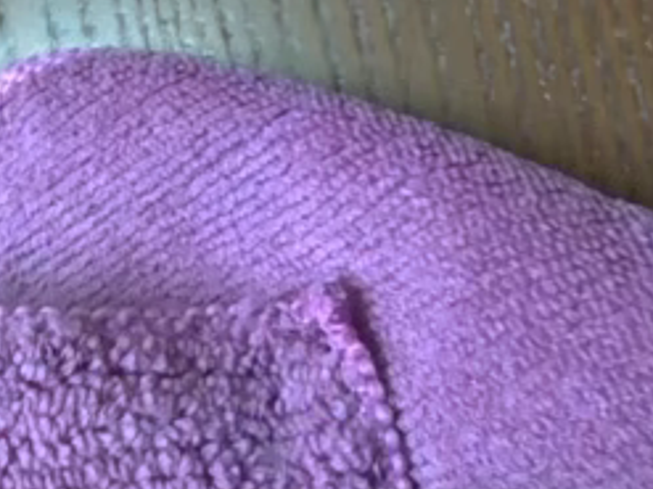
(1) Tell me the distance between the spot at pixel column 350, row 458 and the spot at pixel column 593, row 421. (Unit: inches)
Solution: 1.0 inches
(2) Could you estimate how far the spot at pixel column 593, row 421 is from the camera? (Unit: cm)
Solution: 8.4 centimeters
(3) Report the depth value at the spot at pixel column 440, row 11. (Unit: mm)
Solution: 113 millimeters
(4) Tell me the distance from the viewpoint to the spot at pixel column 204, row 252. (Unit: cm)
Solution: 10.2 centimeters
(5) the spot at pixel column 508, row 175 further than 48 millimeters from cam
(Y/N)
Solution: Y
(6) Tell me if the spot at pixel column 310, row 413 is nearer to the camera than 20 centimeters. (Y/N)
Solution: Y
